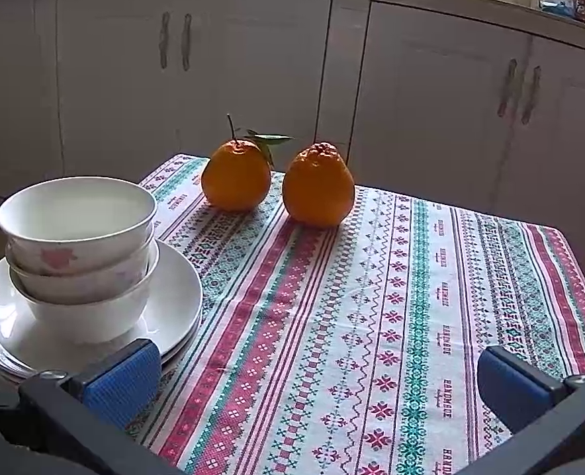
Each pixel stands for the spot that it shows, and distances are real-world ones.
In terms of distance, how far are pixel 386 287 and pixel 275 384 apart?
0.171 m

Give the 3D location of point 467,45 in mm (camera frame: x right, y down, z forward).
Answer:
(394, -438, 1011)

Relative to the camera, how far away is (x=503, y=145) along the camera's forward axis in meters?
1.106

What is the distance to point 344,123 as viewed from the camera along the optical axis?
3.814ft

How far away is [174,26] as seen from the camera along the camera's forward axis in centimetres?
111.0

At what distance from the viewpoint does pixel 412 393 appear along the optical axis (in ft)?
1.152

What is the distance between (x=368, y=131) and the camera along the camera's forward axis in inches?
45.70

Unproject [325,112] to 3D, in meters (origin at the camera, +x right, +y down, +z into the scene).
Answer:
(0.077, -0.301, 1.159)

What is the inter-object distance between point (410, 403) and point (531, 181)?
97.6cm

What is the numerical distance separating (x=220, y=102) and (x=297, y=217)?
2.431 feet

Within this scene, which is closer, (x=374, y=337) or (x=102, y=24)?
(x=374, y=337)

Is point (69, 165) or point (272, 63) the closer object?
point (272, 63)

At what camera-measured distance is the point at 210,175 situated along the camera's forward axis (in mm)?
545

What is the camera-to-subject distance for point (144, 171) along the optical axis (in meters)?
1.324

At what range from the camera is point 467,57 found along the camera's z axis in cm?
102.6

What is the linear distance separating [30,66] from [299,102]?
0.797 m

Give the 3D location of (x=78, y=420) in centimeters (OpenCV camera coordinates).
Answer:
(-3.7, 3.2, 7.6)

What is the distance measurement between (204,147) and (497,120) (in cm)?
73.9

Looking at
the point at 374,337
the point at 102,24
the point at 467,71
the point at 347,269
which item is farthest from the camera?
the point at 102,24

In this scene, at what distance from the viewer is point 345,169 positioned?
20.74 inches

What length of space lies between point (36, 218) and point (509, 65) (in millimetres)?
1045

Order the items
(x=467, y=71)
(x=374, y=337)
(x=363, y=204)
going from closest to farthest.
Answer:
1. (x=374, y=337)
2. (x=363, y=204)
3. (x=467, y=71)

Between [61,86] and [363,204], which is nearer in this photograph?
[363,204]
